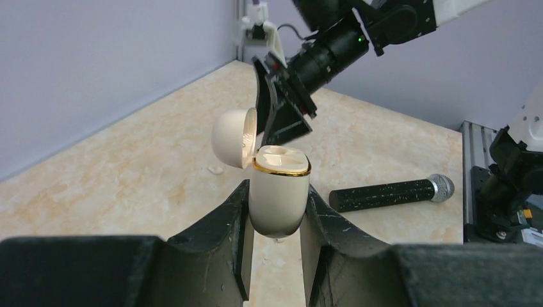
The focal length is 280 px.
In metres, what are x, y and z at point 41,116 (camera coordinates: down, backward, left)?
(-0.068, -0.499, 0.428)

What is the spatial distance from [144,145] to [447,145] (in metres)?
0.689

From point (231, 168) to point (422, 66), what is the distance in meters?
0.580

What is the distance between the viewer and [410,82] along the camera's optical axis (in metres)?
0.766

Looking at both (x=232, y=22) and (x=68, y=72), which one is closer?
(x=68, y=72)

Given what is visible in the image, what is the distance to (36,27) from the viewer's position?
0.446 m

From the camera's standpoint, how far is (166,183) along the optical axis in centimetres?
48.5

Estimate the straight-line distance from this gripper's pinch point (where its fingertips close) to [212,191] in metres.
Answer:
0.353

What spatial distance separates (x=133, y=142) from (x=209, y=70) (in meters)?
0.405

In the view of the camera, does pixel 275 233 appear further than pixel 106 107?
No

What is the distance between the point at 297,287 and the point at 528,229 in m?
0.431

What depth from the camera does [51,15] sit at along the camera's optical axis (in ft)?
1.504

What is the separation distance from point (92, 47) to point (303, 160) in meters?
0.606

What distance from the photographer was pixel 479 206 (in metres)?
0.502

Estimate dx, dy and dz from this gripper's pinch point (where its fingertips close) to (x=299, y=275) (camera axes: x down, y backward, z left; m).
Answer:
(0.150, -0.232, -0.032)

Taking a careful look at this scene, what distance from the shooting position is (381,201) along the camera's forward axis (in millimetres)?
469

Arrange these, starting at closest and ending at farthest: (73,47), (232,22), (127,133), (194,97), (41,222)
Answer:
(41,222), (73,47), (127,133), (194,97), (232,22)

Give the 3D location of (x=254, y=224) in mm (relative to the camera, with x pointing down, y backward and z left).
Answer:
(27, -106, 8)

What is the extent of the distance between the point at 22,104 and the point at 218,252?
0.595 meters

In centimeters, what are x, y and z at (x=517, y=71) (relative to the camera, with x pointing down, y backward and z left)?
(-19.5, -64.8, -57.1)

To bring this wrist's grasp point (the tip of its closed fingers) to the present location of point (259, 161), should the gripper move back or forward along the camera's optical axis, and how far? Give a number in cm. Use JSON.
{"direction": "back", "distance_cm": 5.3}

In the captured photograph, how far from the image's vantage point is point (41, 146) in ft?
1.701

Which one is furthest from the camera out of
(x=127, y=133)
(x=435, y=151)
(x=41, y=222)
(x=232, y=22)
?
(x=232, y=22)

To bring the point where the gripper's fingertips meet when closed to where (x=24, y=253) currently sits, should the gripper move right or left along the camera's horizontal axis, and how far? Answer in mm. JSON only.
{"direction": "left", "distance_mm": 30}

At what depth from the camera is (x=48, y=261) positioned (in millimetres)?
32

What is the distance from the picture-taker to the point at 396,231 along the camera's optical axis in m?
0.454

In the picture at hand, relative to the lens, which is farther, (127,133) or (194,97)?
(194,97)
